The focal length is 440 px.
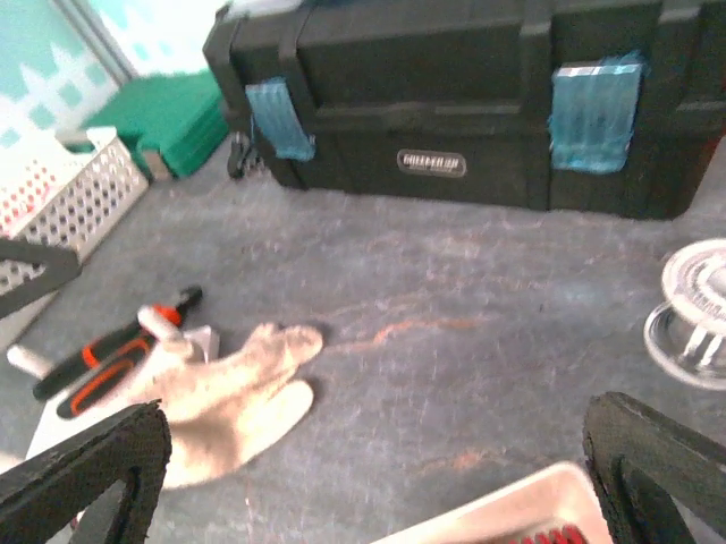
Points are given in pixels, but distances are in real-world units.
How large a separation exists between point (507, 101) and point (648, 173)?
109 mm

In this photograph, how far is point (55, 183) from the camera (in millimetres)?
659

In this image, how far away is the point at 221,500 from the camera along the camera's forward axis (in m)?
0.301

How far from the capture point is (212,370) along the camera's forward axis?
1.070ft

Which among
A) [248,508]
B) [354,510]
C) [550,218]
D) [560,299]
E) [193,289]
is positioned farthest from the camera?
[193,289]

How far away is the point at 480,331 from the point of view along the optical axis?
322 mm

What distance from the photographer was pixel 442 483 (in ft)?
0.876

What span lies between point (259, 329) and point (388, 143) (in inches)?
7.55

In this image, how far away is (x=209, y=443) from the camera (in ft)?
1.046

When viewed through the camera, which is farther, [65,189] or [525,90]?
[65,189]

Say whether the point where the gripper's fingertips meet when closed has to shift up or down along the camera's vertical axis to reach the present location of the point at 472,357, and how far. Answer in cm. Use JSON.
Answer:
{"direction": "down", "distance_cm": 2.9}

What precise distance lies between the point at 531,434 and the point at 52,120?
793 mm

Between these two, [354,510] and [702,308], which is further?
[354,510]

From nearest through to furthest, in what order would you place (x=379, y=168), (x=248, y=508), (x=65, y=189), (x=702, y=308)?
(x=702, y=308)
(x=248, y=508)
(x=379, y=168)
(x=65, y=189)

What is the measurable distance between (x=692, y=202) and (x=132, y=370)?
1.564 feet

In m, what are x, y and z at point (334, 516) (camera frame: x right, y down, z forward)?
(-0.016, 0.154, 0.274)

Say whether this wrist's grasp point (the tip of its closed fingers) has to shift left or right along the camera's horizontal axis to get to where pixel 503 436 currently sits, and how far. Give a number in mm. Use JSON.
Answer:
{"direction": "right", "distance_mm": 88}

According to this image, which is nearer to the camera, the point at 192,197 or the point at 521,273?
the point at 521,273

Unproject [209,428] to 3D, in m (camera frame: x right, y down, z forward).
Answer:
(-0.111, 0.117, 0.323)

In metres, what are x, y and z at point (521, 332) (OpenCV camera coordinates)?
(0.115, 0.044, 0.312)

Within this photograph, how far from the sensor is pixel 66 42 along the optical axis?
0.681m

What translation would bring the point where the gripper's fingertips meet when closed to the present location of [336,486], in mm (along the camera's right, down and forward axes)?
(-16, 108, 189)

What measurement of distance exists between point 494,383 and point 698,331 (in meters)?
0.120

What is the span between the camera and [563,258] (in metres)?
0.338

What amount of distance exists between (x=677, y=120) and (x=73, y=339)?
0.545 metres

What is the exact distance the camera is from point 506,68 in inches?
10.90

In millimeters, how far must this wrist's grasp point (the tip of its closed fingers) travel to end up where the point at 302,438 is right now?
236
